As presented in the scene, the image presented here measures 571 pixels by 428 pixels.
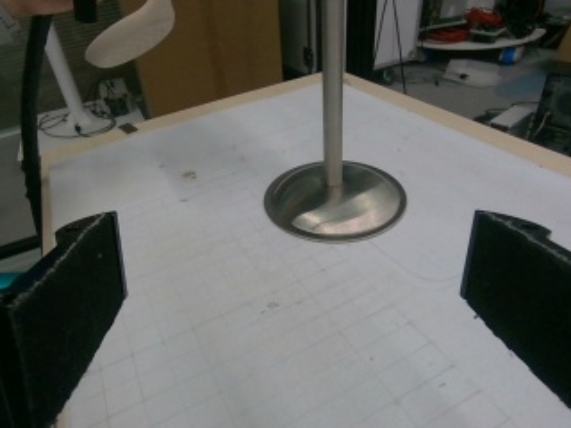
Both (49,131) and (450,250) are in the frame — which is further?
(49,131)

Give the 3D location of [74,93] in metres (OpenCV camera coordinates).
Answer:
(-1.216, -0.694, 2.121)

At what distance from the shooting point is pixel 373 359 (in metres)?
0.264

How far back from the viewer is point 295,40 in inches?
105.92

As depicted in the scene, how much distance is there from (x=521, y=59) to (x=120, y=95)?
9.332 ft

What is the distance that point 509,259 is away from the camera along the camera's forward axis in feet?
0.263

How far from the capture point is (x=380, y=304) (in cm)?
30.1

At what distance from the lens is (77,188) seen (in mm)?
475

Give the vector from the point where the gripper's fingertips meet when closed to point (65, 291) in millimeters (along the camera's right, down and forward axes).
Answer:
(-39, 8, -46)

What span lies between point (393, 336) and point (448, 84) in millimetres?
2796

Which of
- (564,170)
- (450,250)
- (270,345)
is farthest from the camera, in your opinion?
(564,170)

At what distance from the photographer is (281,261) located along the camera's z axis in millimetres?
345

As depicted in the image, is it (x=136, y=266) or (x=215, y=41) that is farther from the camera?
(x=215, y=41)

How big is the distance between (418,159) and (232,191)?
221mm

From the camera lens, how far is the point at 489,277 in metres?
0.086

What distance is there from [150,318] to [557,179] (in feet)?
1.383

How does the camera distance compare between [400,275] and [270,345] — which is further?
[400,275]

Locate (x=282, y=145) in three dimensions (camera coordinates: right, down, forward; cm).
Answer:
(-0.5, -9.2, 52.4)

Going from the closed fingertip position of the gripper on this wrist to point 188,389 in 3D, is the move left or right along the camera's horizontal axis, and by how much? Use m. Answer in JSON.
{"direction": "left", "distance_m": 0.063}

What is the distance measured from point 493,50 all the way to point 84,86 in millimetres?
2918

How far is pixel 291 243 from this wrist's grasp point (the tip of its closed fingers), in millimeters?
252

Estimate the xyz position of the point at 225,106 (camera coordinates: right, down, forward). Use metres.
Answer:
(-0.103, -0.184, 0.656)

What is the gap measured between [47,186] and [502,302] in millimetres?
540

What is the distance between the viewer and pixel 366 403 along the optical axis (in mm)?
241

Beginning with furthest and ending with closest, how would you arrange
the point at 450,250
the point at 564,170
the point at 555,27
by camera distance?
1. the point at 555,27
2. the point at 564,170
3. the point at 450,250

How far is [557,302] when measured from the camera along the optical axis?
0.230ft

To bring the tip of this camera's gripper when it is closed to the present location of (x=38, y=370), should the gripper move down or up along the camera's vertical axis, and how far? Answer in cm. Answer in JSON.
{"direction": "down", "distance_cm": 1.9}
